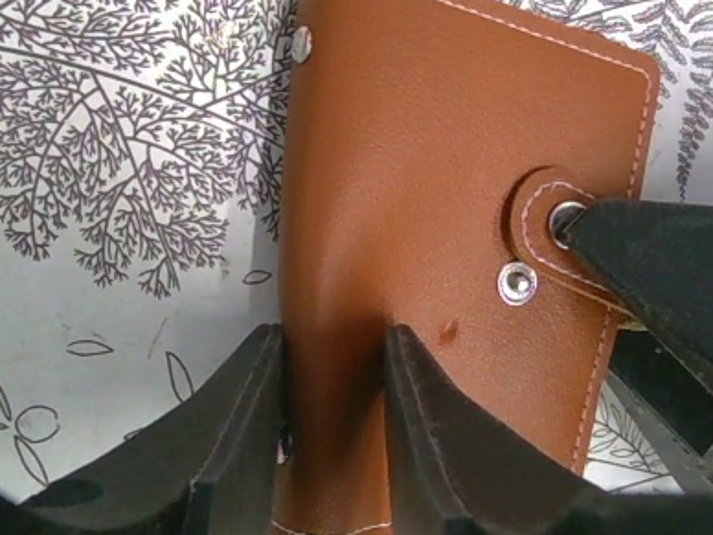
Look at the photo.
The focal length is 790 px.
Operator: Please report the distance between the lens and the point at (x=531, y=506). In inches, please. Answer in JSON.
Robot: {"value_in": 3}
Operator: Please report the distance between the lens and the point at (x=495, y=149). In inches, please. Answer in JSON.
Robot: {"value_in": 6}
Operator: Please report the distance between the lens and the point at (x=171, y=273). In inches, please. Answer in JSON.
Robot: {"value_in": 6}
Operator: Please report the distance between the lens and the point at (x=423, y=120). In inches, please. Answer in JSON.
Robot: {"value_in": 6}
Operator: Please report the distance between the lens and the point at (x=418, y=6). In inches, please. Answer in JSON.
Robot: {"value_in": 6}
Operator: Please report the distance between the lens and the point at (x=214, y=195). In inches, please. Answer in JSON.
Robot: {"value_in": 6}
